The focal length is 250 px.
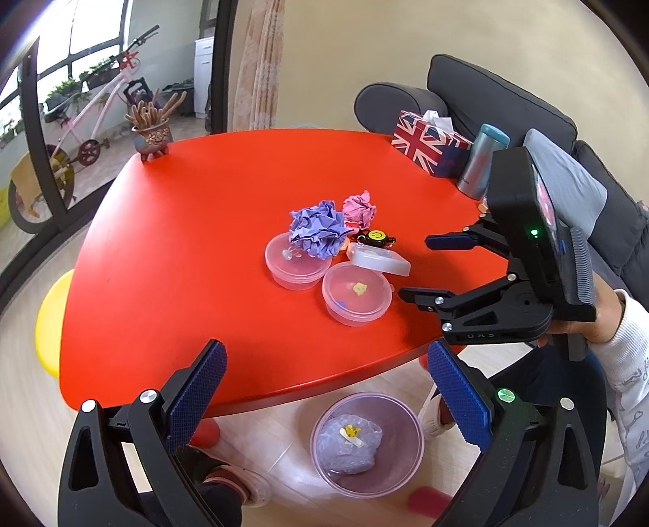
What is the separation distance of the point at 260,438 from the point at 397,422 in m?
0.330

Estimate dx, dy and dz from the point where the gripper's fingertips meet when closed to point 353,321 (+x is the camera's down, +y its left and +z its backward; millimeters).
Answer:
(3, -21, -71)

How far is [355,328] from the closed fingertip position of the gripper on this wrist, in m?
0.085

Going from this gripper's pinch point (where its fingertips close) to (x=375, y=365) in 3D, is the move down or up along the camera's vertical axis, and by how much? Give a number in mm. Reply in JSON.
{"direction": "down", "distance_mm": 39}

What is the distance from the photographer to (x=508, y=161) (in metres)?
0.109

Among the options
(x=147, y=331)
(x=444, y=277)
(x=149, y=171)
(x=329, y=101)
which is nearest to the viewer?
(x=147, y=331)

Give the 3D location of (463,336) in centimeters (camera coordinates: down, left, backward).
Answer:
(4.3, -9.6, -15.4)

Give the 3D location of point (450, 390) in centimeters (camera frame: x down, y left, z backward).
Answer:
(4.7, -5.0, -8.5)

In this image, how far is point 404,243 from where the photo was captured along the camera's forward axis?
298 millimetres

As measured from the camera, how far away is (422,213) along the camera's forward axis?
0.353 meters

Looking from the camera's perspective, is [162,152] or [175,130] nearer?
[162,152]

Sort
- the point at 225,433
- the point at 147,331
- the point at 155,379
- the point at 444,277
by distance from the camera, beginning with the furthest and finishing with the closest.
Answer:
the point at 225,433
the point at 444,277
the point at 147,331
the point at 155,379

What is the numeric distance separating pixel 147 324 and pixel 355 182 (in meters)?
0.346

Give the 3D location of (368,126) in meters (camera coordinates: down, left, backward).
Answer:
(-0.479, -0.129, -0.693)

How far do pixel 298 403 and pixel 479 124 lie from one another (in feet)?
4.197

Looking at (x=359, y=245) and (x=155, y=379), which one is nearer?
(x=155, y=379)

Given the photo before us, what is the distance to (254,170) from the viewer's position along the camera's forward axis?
1.167 ft

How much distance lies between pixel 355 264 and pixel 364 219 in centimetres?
8.3

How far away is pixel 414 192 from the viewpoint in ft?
1.293

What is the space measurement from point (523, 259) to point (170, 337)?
10.10 inches

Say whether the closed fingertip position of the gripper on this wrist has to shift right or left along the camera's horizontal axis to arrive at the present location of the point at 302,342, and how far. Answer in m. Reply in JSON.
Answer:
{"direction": "left", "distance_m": 0.020}

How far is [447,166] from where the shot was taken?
0.447 metres

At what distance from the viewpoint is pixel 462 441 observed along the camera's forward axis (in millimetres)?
543

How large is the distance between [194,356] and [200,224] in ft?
0.527

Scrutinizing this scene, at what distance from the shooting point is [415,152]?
0.483m

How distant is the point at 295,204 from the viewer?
31.1 centimetres
